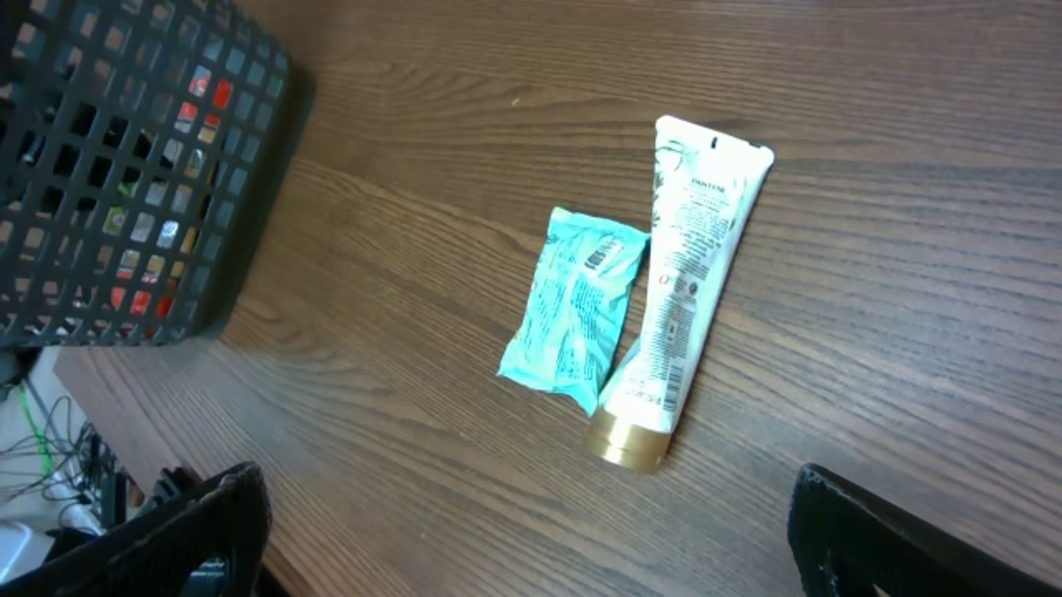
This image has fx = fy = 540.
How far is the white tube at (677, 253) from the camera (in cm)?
31.8
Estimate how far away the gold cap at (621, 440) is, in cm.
30.7
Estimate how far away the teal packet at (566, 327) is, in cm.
36.1
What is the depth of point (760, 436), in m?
0.310
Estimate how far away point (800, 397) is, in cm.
30.4
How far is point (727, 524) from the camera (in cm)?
30.9
